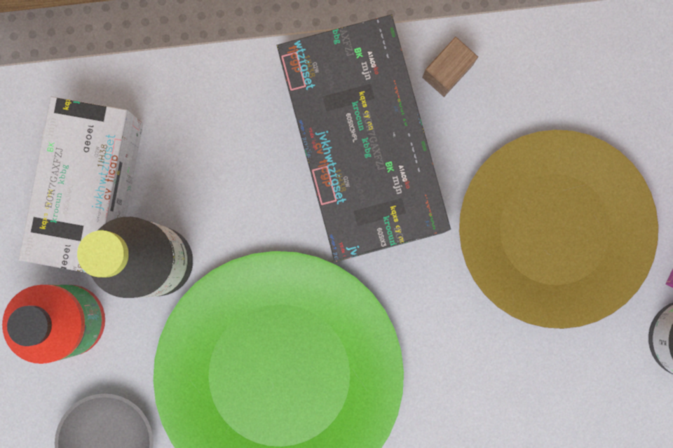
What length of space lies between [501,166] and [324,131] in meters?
0.161

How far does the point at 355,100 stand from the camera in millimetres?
873

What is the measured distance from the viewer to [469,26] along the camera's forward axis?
3.100 feet

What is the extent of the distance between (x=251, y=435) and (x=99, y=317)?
0.161 meters

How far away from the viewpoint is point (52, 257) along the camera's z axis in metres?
0.858

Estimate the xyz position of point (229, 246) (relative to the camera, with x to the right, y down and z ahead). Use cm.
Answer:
(-9.2, 1.9, 93.4)

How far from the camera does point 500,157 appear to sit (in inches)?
36.29

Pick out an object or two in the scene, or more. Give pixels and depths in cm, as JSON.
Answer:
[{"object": "plate", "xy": [559, 229], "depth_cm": 93.1}, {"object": "bottle", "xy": [52, 323], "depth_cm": 81.9}]

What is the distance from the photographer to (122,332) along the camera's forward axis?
930mm

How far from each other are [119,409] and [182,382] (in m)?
0.059

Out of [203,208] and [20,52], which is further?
[20,52]

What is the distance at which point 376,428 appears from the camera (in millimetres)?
911

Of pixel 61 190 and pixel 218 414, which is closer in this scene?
pixel 61 190

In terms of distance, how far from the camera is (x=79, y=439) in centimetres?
91.9

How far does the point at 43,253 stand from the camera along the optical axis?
85.8 cm

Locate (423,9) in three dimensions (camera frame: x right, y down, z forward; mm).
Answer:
(128, -315, 1599)

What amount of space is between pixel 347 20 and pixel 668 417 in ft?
2.817

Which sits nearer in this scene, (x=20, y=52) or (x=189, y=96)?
(x=189, y=96)
